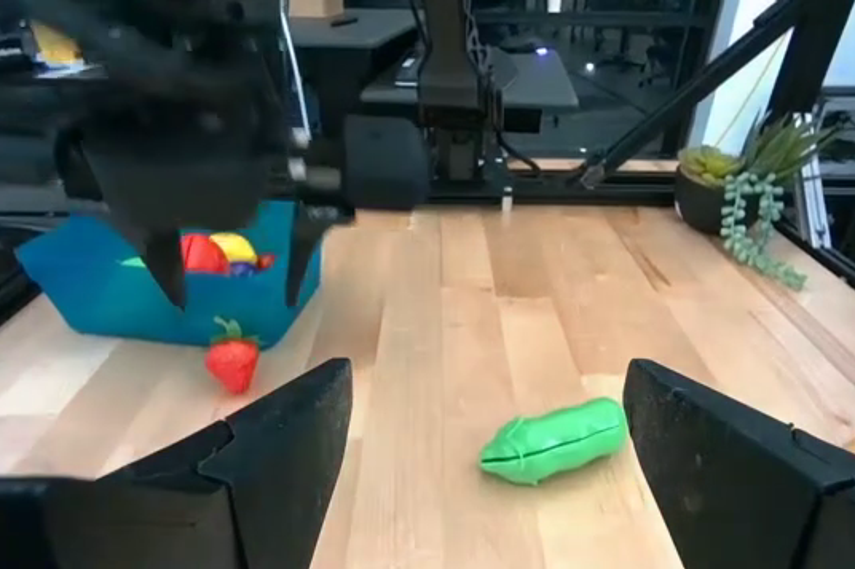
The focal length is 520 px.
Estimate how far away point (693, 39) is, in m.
3.147
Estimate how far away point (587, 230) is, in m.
0.551
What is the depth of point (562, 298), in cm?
43.4
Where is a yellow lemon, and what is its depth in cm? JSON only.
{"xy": [240, 257], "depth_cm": 41.7}
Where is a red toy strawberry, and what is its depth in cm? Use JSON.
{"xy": [233, 356], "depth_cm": 32.1}
